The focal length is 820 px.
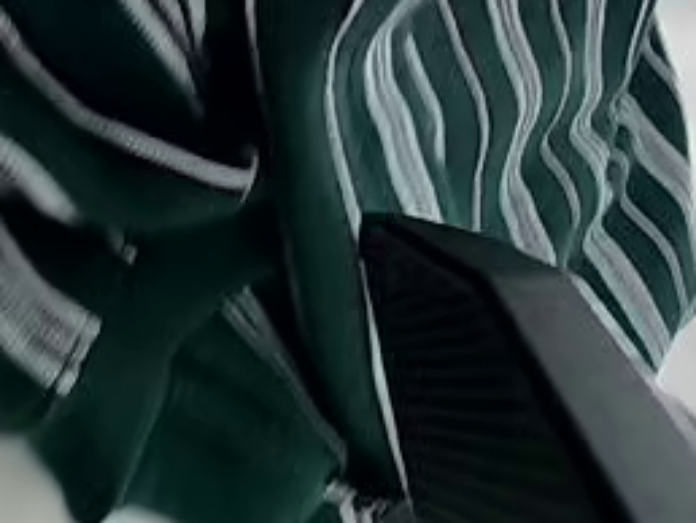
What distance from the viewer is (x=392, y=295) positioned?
9.2 centimetres

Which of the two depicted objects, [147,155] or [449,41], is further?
[449,41]

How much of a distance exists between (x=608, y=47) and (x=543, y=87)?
3.5cm

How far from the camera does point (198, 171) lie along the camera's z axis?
0.348ft

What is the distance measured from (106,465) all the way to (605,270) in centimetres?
18.2

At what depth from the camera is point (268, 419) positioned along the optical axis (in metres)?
0.146

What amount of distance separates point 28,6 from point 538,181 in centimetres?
14.8

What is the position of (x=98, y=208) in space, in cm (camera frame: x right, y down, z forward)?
(-3.0, -0.6, 9.7)

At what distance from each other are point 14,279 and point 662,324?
221 mm

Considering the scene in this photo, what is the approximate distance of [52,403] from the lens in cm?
11.1

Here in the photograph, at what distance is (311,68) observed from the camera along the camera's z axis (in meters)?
0.106

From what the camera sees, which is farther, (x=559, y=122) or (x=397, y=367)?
(x=559, y=122)

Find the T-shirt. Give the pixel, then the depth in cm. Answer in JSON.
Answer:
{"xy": [465, 6], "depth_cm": 16.8}

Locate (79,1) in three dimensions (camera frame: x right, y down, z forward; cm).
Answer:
(-3.2, -3.1, 9.2)

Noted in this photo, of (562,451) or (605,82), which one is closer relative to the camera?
(562,451)

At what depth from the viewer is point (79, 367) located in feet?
0.361

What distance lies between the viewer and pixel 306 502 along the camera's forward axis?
0.535ft

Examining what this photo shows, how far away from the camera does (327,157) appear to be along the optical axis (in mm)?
116
